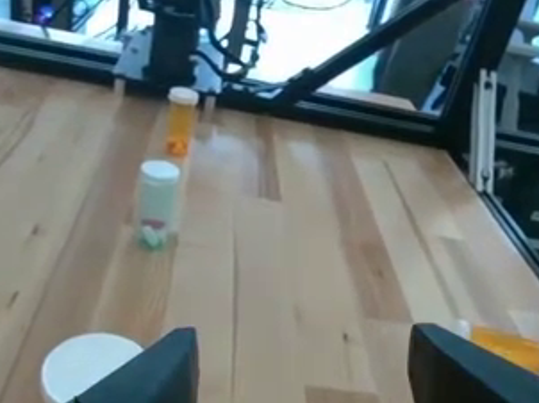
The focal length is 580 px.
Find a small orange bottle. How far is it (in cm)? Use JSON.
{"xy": [182, 97], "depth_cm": 54.5}
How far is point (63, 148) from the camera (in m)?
0.54
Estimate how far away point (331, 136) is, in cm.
70.8
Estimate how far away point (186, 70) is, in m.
0.69
